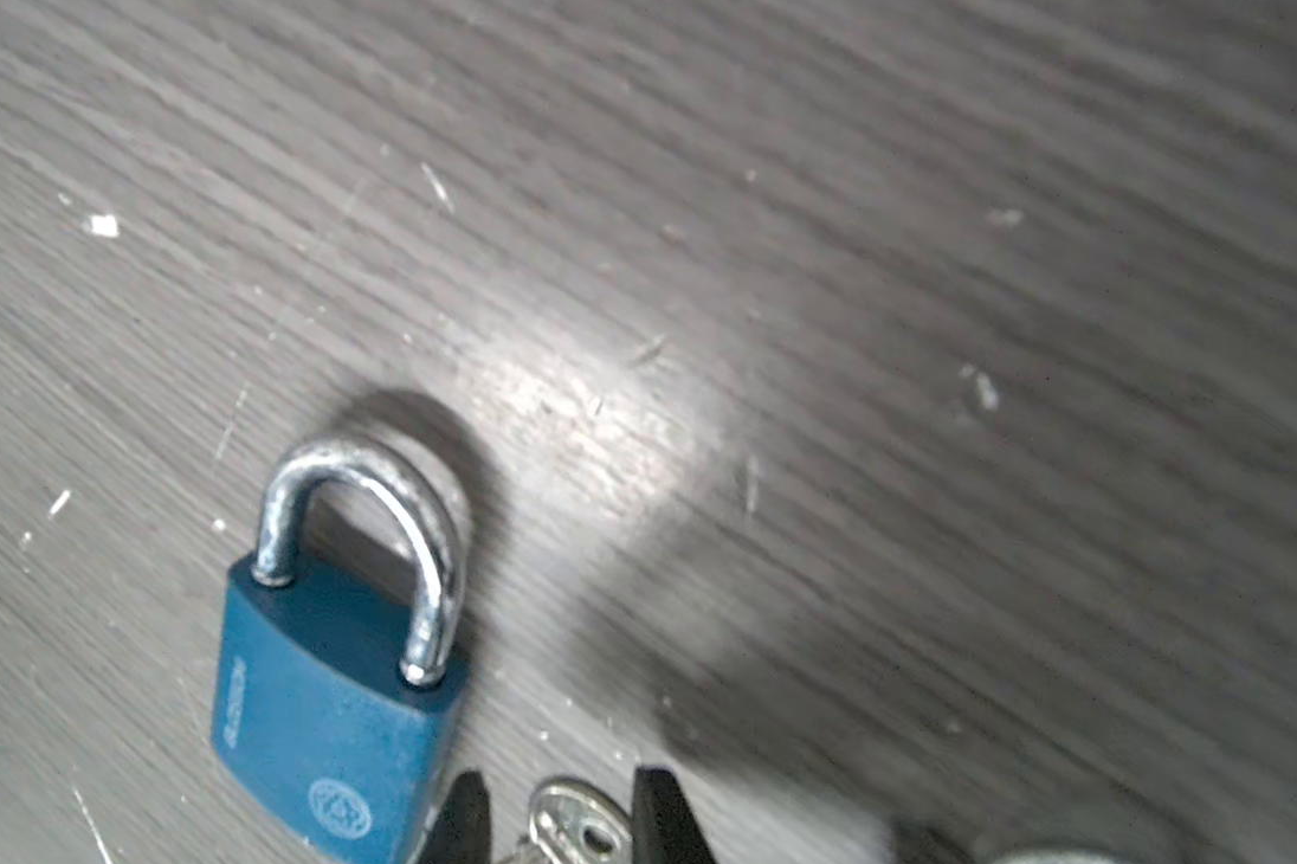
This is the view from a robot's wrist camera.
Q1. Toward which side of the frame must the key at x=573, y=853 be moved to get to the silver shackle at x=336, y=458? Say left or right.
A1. Left

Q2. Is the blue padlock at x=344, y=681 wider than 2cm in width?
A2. Yes

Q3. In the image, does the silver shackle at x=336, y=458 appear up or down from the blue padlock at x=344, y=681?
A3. Up

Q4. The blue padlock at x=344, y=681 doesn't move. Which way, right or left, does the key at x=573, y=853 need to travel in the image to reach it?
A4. Left

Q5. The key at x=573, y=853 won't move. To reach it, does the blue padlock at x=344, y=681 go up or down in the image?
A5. Down

